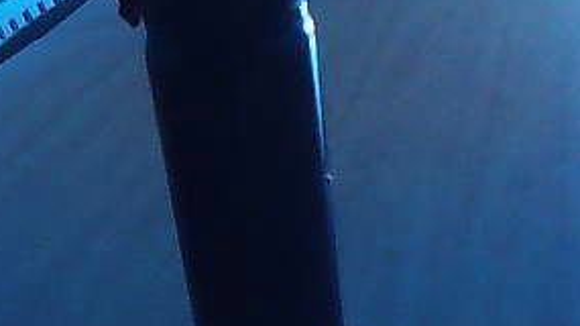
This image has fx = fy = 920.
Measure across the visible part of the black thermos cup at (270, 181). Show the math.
Actual size ~ 6.0 cm
Opposite edges: (171, 191), (327, 176)
Size in the image = sqrt((327 - 171)**2 + (191 - 176)**2) = 157 px
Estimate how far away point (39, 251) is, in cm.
58.8
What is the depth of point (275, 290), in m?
0.366
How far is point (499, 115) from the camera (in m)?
0.651
